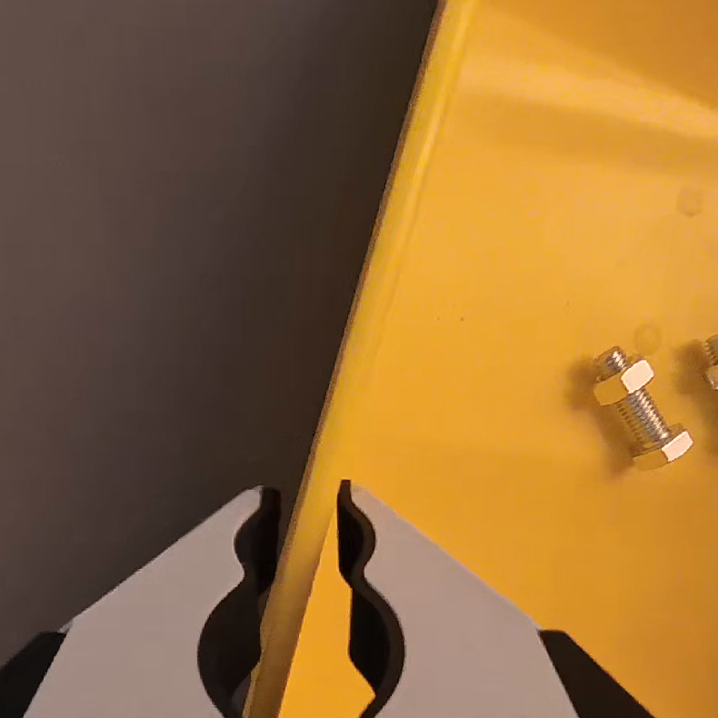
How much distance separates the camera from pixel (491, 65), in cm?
I'd estimate 24.1 cm.
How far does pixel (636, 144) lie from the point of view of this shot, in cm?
25.0 cm, roughly.
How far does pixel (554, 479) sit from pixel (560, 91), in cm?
They're about 11.2 cm apart.
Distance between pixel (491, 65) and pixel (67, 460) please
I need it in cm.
About 16.4 cm, straight-line.
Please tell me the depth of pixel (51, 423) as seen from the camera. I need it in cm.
About 20.3 cm.
